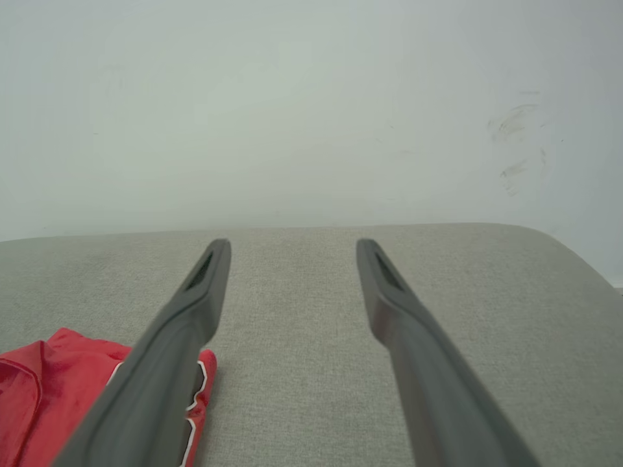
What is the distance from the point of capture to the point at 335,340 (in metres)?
0.319

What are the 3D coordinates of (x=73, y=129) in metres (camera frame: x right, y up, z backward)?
(-0.533, 0.234, -0.665)

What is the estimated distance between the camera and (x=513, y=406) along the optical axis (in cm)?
25.9

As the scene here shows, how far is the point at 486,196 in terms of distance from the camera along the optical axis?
0.681 meters

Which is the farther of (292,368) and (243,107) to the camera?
(243,107)

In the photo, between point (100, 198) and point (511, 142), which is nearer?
point (511, 142)

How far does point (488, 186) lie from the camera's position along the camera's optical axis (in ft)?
2.201

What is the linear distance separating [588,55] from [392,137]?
0.349m

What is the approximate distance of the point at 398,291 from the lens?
0.287 ft

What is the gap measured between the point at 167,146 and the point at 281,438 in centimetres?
62.1

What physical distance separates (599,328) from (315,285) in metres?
0.293

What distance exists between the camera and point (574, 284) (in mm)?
388

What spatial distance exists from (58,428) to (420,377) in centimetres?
28.3

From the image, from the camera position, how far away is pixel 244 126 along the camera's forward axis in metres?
0.639

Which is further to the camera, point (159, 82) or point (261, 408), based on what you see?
point (159, 82)

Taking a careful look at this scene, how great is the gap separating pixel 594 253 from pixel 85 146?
1.165m

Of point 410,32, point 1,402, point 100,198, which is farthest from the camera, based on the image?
point 100,198

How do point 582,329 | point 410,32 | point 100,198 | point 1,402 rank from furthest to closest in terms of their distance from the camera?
point 100,198 > point 410,32 > point 582,329 > point 1,402

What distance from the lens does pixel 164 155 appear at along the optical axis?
679mm

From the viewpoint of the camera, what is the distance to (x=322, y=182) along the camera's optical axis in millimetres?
689

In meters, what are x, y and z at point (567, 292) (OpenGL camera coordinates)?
(0.293, -0.067, -0.376)

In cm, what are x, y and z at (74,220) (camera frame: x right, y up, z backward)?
(-62.2, 3.5, -78.6)

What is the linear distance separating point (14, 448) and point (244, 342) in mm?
192
